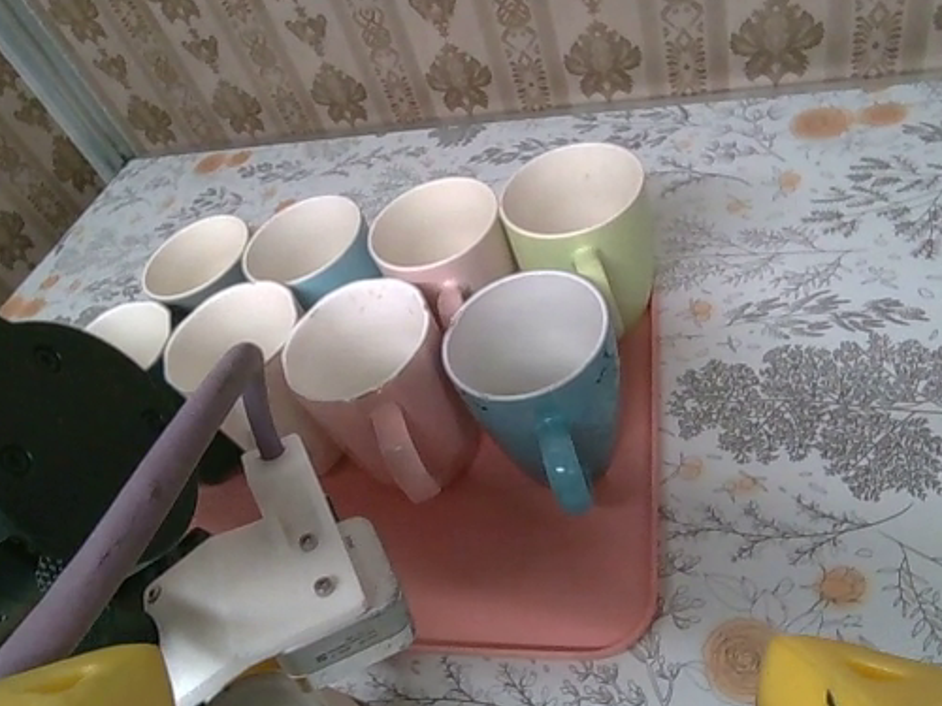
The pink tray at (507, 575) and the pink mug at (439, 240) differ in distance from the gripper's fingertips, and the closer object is the pink tray.
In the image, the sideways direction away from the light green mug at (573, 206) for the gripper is left.
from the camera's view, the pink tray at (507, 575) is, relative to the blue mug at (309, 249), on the right.
